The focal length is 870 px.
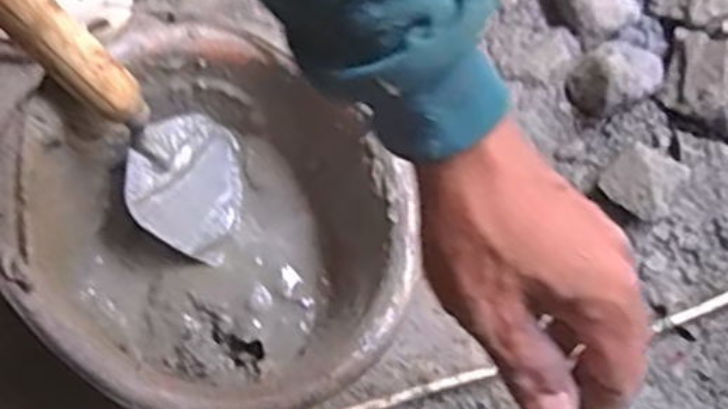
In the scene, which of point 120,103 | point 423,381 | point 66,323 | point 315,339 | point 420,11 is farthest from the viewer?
point 423,381

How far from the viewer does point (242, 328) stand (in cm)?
59.2

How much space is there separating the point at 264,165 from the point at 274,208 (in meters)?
0.032

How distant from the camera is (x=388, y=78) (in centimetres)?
29.9

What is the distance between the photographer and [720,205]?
0.702 m

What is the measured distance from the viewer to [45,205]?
1.719 feet

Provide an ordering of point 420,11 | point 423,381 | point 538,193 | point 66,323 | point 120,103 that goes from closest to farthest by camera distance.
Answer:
point 420,11 → point 538,193 → point 66,323 → point 120,103 → point 423,381

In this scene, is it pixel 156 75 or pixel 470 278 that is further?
pixel 156 75

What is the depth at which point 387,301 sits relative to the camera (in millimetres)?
504

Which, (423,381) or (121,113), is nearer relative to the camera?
(121,113)

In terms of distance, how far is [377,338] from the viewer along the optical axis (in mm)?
492

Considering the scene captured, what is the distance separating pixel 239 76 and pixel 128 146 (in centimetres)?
8.9

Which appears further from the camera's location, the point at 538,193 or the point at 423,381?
the point at 423,381

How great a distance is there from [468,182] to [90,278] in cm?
36.7

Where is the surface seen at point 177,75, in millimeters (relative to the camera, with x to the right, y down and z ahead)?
(-124, -86, 569)

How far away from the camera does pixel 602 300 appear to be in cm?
33.3

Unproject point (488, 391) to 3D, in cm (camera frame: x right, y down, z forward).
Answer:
(9.2, 13.9, 66.1)

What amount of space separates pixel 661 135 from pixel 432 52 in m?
0.467

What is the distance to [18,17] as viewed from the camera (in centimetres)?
47.0

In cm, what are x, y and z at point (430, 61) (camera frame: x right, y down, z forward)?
(2.3, -4.9, 29.9)

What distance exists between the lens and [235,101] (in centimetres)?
58.6

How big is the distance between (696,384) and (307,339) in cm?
30.0

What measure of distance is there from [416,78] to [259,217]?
1.081ft
